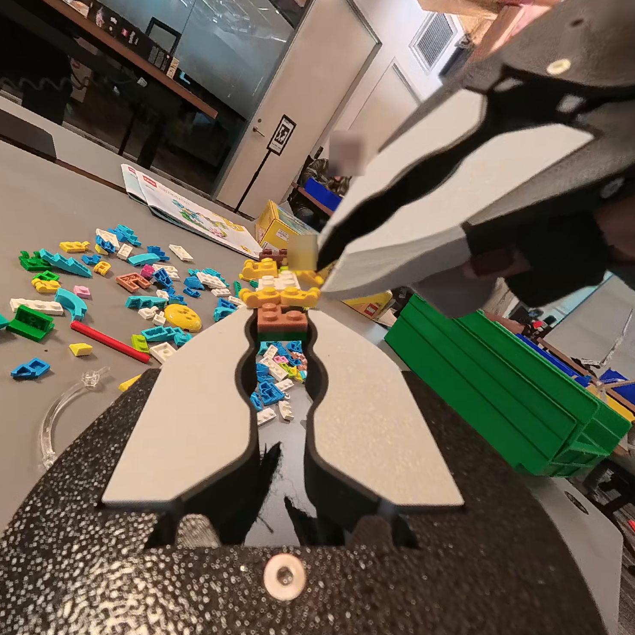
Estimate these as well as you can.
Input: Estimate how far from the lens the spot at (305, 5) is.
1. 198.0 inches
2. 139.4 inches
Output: 2
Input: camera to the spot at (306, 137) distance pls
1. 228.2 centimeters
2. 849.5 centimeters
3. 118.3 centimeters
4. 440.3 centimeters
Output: 4
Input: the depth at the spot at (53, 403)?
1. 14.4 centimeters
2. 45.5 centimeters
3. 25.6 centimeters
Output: 1
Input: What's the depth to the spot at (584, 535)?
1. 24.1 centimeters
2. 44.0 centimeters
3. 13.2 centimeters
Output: 2
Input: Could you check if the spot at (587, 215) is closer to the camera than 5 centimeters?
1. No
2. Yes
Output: 1
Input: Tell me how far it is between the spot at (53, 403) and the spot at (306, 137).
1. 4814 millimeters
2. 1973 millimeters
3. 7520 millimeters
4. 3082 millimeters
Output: 1
